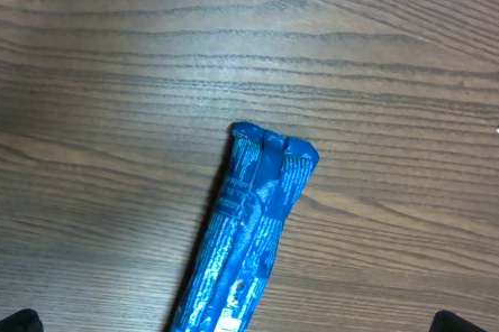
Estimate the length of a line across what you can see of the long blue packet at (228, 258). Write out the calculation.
Actual size: about 5.2 cm
Edge pixels: (200, 249), (269, 272)
Size in pixels = sqrt((269 - 200)^2 + (272 - 249)^2) = 73 px
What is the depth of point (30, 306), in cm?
25.3
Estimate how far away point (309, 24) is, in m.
0.24
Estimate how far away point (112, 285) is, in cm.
26.1
